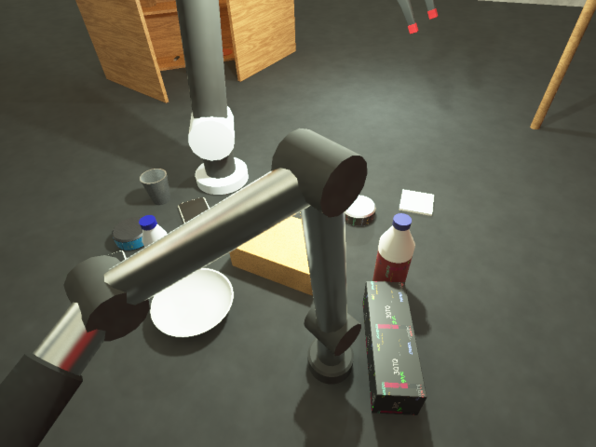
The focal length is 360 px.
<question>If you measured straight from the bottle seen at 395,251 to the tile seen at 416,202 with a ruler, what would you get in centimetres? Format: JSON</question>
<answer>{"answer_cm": 34}</answer>
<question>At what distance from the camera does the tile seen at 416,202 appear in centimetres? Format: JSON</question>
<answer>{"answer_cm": 92}</answer>
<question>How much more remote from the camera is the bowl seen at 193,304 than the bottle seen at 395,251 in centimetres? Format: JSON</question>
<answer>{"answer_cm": 10}</answer>
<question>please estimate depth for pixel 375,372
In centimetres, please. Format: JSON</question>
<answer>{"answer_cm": 54}</answer>
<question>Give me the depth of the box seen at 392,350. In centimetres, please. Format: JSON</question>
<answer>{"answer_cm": 56}</answer>
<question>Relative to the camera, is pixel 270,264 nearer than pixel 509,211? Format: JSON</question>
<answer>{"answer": true}</answer>
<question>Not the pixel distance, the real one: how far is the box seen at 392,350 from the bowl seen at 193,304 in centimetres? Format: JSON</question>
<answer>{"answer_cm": 39}</answer>
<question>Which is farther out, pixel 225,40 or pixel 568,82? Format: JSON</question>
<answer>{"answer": "pixel 225,40"}</answer>
